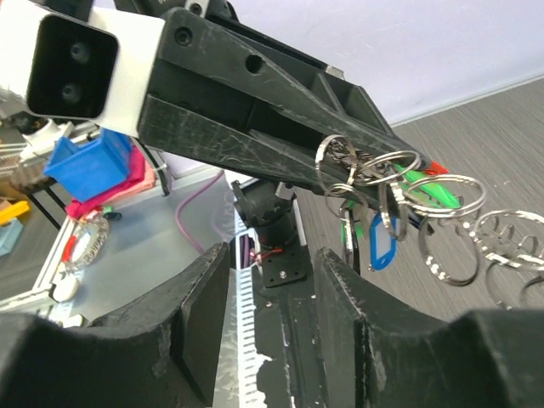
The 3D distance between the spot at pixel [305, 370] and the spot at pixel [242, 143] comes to 39.3 cm.
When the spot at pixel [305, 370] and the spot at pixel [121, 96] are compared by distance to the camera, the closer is the spot at pixel [121, 96].
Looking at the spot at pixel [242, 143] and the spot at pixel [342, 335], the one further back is the spot at pixel [242, 143].
